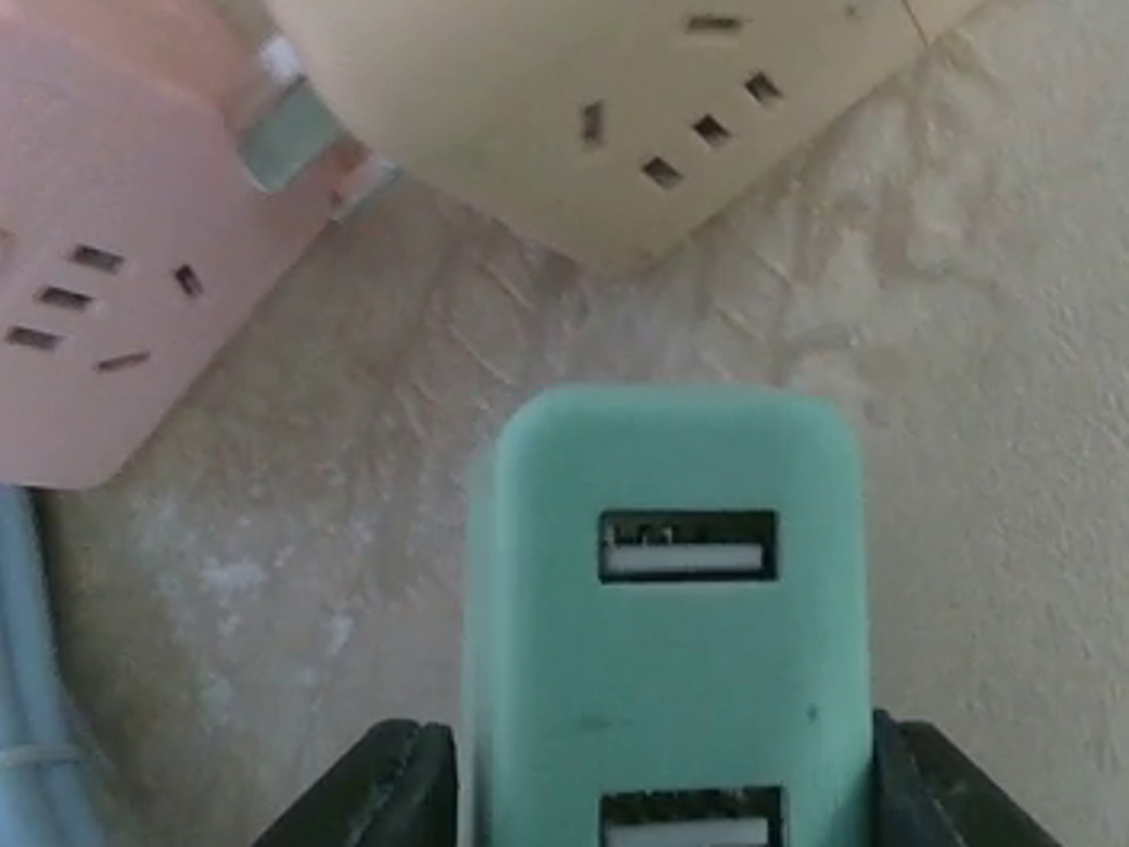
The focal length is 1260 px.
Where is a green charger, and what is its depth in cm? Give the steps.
Location: (666, 640)
Endpoints: (465, 693), (868, 693)
Span in the image = 868 − 465 = 403 px
Physical span ≈ 2.8 cm
Depth = focal length × physical span ÷ span in the image = 1260 × 2.8 ÷ 403 = 8.8 cm
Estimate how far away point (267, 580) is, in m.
0.16
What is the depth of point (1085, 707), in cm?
11.8
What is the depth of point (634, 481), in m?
0.08
